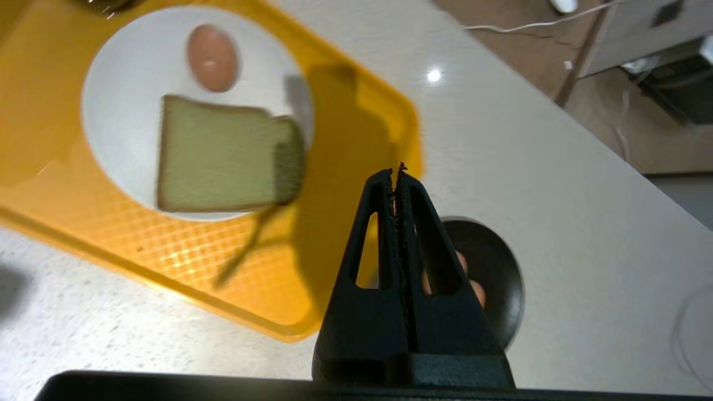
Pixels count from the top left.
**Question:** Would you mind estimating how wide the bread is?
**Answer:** 130 mm

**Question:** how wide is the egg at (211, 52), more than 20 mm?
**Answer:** yep

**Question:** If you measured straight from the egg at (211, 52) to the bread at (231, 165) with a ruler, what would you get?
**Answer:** 101 mm

